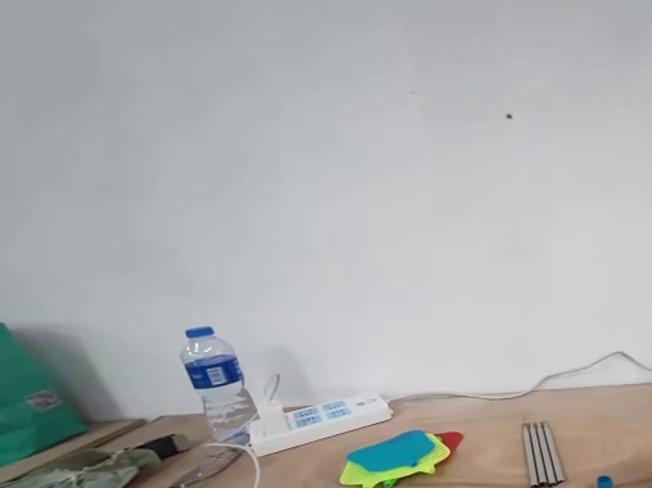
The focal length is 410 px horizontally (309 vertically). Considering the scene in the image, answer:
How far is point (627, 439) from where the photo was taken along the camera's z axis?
1.233ft

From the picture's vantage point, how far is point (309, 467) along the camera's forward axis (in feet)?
1.788

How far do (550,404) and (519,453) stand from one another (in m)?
0.179

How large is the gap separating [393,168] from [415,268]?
196mm

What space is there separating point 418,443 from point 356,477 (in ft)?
0.311

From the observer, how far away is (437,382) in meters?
0.684

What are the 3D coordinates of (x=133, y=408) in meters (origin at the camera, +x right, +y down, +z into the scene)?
(-0.355, 0.428, 0.963)

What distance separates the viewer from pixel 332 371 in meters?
0.765

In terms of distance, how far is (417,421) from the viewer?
1.949 feet

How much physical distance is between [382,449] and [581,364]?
1.195ft

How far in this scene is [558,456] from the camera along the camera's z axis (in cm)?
38.4

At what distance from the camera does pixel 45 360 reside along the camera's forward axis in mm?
951

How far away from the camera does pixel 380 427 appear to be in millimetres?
605

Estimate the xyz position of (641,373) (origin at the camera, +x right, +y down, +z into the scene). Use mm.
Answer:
(508, 276, 540)

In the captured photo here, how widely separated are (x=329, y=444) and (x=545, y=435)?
0.317 m

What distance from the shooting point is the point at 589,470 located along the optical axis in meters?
0.337

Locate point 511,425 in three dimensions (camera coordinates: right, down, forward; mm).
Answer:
(234, 335, 499)
